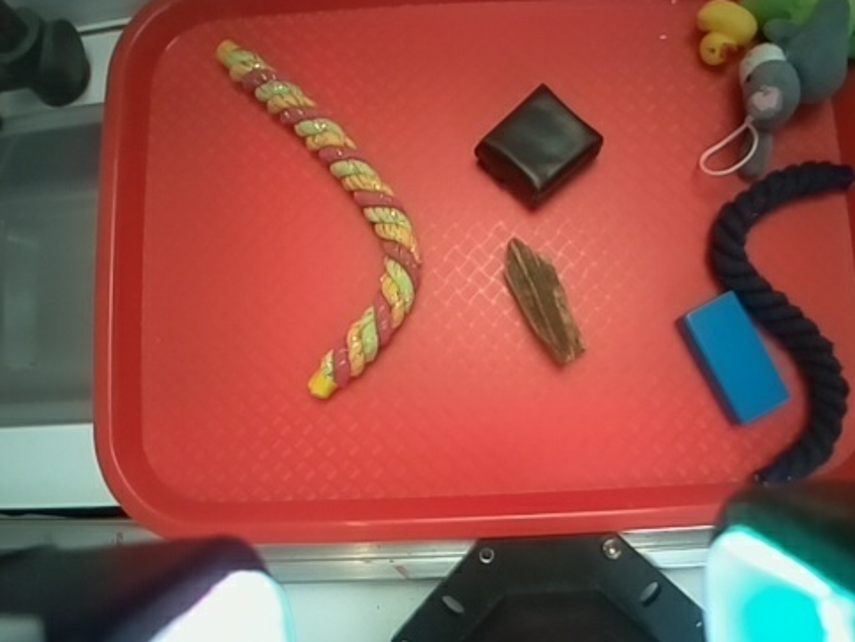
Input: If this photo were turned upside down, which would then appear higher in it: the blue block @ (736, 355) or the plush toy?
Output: the blue block
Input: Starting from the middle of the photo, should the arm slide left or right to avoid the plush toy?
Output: left
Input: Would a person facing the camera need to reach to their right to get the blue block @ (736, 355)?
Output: no
